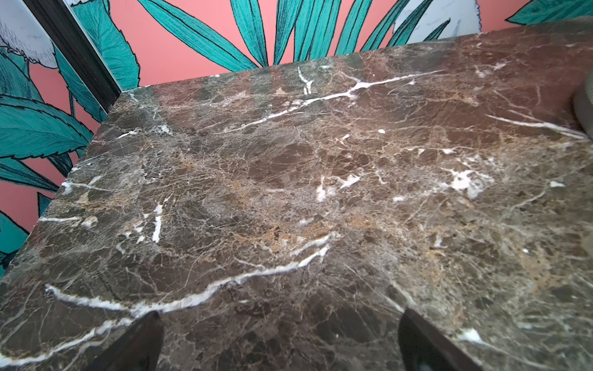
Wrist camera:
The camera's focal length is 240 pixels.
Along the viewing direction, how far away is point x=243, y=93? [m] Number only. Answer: 0.33
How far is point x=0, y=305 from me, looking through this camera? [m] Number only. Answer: 0.17
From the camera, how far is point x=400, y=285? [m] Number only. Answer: 0.16
